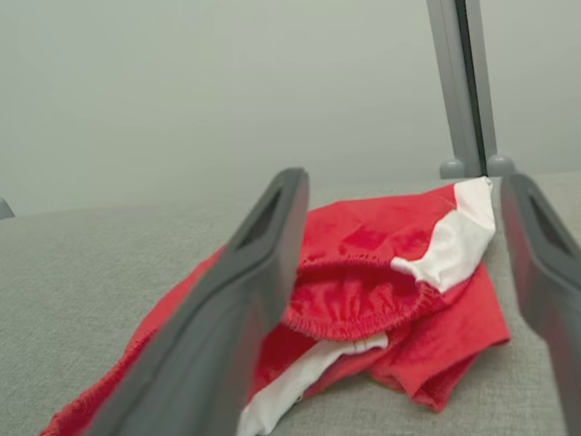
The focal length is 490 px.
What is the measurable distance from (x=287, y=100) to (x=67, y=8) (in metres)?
0.380

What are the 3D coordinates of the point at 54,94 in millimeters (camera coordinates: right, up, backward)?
(-403, 219, -941)

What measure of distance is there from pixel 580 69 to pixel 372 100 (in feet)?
0.948

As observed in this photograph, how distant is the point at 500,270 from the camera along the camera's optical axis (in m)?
0.282

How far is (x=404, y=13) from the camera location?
1.970 ft

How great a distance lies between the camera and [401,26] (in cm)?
61.3

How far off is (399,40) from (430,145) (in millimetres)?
161

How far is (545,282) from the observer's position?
0.075 meters

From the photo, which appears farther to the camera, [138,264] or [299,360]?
[138,264]

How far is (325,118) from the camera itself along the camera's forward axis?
0.739 m

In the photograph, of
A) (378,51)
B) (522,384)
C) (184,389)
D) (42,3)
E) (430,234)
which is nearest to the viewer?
(184,389)

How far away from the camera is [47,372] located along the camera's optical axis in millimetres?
348

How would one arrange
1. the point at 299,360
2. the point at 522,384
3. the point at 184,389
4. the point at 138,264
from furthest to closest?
the point at 138,264 → the point at 299,360 → the point at 522,384 → the point at 184,389

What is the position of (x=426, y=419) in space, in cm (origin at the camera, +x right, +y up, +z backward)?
(6.1, -9.0, -22.1)

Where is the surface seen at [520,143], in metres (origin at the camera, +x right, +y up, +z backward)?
(0.318, 0.102, -0.630)

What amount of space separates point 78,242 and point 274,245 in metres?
0.482

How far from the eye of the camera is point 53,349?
0.369 m

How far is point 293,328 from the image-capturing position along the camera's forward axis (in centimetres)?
23.1

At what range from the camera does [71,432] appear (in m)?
0.233

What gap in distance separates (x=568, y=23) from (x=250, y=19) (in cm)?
43.4

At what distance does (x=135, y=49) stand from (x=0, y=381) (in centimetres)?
58.6

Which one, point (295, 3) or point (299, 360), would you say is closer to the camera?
point (299, 360)

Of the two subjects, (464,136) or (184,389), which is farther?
(464,136)
